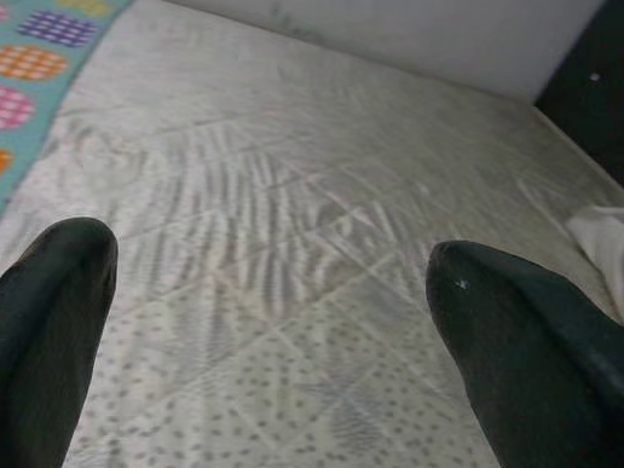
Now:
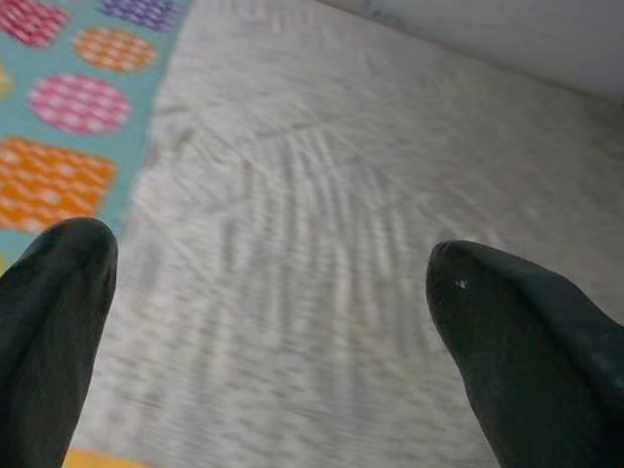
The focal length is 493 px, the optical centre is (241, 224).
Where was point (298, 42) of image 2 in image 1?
[211, 55]
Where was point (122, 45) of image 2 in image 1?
[34, 59]
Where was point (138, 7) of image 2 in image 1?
[56, 28]
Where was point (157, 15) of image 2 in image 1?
[74, 34]
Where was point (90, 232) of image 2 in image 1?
on the gripper
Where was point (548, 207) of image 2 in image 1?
[441, 186]
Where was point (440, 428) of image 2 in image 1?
[294, 360]
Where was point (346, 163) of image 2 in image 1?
[241, 151]
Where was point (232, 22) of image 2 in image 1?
[148, 39]
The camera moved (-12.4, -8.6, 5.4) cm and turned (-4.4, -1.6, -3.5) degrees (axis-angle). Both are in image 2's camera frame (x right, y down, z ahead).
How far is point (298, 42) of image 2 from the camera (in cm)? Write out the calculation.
Match in image 1: (211, 55)
Lens distortion: small
Corrected for the turn = (211, 55) rotated by (4.4, 1.6, 3.5) degrees = (236, 11)
Shift in x = 236 - 298 = -62 px
Pixels from centre = 236 - 241 = -5 px
Depth = (focal length * move right - pixels from centre * move ahead) / shift = (493 * (-12.4) - (-5) * 5.4) / (-62) = (-6113.2 - (-27)) / (-62) = -6086.2 / (-62) = 98.2 cm
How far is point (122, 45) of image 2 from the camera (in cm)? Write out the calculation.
Match in image 1: (34, 59)
Lens distortion: small
Corrected for the turn = (34, 59) rotated by (4.4, 1.6, 3.5) degrees = (56, 6)
Shift in x = 56 - 122 = -66 px
Pixels from centre = 56 - 241 = -185 px
Depth = (focal length * move right - pixels from centre * move ahead) / shift = (493 * (-12.4) - (-185) * 5.4) / (-66) = (-6113.2 - (-999)) / (-66) = -5114.2 / (-66) = 77.5 cm
